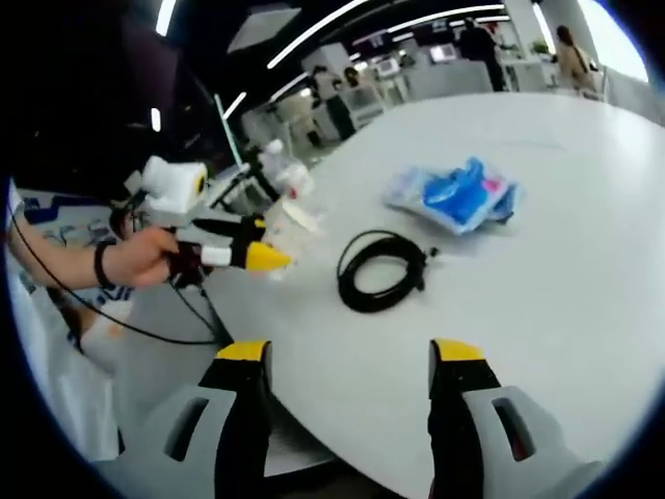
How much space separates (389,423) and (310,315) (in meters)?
0.167

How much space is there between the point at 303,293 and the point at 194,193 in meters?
0.196

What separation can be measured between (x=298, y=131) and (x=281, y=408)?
4756 mm

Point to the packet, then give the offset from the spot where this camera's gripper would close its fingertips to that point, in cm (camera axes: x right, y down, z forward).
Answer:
(457, 192), offset (13.3, -12.0, 11.7)

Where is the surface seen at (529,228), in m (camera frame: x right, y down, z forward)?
(0.226, -0.019, 0.195)

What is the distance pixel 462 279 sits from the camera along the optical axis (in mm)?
205

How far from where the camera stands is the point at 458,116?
1.740 ft

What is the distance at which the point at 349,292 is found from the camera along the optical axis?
0.256 metres

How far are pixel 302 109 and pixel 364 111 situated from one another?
209.8 centimetres

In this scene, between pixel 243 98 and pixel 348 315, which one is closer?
pixel 348 315

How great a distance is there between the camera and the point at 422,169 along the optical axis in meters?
0.362

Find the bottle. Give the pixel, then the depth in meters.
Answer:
[283, 166], 0.363 meters

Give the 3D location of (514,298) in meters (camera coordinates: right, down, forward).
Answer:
(0.164, 0.052, 0.158)

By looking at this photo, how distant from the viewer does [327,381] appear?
19.3 centimetres

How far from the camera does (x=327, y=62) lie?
294.6 centimetres

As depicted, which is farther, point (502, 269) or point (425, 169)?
point (425, 169)

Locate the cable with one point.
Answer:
[382,268]

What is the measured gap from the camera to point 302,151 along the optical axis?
4.290 meters

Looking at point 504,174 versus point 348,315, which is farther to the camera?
point 504,174

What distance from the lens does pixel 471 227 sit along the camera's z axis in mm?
214
